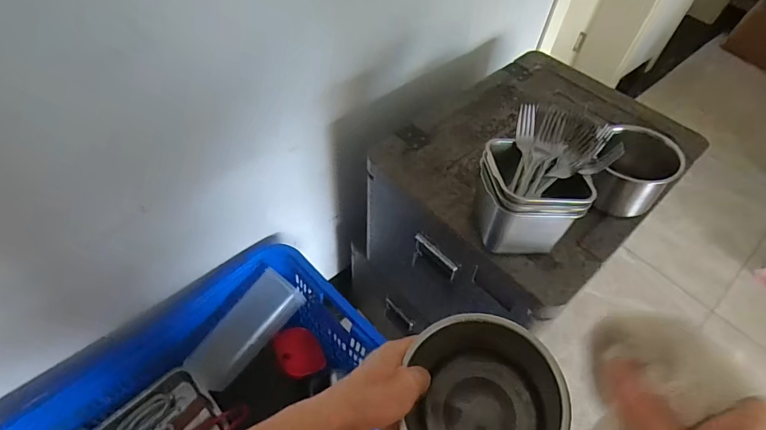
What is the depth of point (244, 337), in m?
0.90
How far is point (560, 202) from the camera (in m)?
0.59
